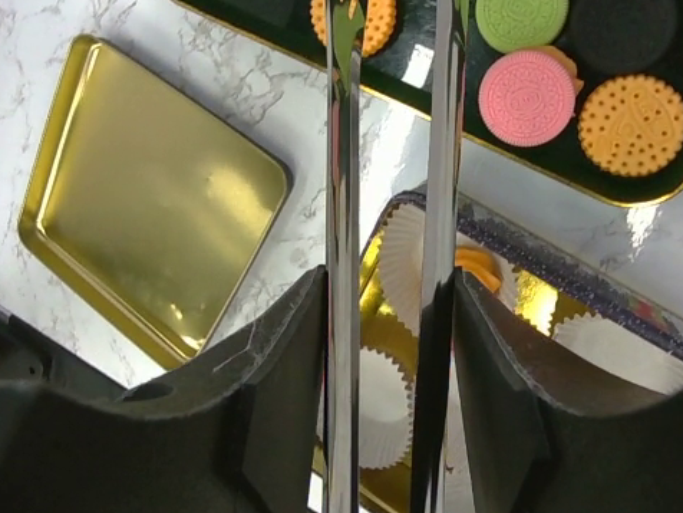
Input: In the image, should the orange swirl cookie at x=634, y=117 move up or down to reach the round orange cookie at x=383, y=5? Answer in JSON.
Output: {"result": "up"}
Input: Can you tell me which way the gripper should slide sideways to avoid the orange swirl cookie at x=634, y=117? Answer in JSON.
Output: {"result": "left"}
Input: From the camera's view, compared with the round orange cookie at x=383, y=5, is the orange swirl cookie at x=634, y=117 right or left? Answer in JSON.
Output: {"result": "right"}
